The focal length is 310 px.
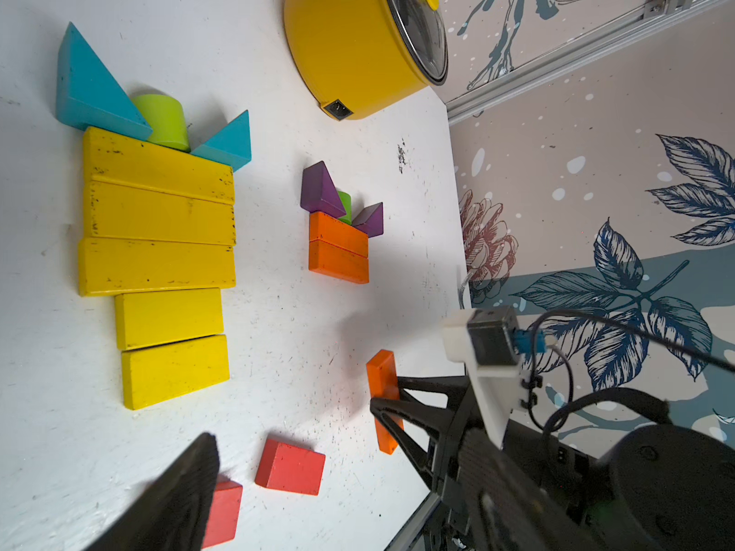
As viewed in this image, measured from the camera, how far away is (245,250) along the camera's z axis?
0.822 feet

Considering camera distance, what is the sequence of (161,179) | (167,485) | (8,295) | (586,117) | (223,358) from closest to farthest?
(167,485) < (8,295) < (161,179) < (223,358) < (586,117)

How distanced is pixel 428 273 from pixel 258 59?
40.0cm

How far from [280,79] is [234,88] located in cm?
6.6

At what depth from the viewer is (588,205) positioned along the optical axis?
26.47 inches

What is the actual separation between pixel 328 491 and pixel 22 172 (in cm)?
31.9

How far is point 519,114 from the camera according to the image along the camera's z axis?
76.5 cm

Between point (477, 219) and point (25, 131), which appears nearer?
point (25, 131)

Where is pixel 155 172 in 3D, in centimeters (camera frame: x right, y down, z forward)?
(-13.5, -6.1, 18.3)

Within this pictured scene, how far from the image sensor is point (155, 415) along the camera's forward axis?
7.15 inches

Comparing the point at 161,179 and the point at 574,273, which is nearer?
the point at 161,179

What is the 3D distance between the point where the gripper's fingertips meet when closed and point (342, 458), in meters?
0.257

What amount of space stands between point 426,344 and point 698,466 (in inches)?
14.29

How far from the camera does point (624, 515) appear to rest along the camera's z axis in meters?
0.162

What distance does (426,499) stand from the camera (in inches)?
18.07

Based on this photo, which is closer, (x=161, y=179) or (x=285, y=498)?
(x=161, y=179)

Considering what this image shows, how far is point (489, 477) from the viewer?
83 mm

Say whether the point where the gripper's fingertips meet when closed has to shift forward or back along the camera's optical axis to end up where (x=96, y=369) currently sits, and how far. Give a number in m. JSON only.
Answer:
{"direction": "forward", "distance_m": 0.064}

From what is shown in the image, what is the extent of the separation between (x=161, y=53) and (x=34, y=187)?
0.128 metres

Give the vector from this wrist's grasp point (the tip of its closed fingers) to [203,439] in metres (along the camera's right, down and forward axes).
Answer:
(-0.038, -0.005, -0.011)

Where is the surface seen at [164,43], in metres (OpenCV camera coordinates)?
(-0.151, -0.161, 0.213)

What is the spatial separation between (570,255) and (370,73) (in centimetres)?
58.2

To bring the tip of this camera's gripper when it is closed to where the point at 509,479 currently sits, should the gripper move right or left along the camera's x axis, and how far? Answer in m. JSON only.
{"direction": "right", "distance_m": 0.042}

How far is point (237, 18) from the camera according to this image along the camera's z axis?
0.898 feet

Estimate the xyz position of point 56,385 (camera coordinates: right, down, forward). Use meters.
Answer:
(-0.160, 0.053, 0.146)

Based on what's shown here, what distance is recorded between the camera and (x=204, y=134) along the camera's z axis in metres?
0.231

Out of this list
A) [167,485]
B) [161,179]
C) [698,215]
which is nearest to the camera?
[167,485]
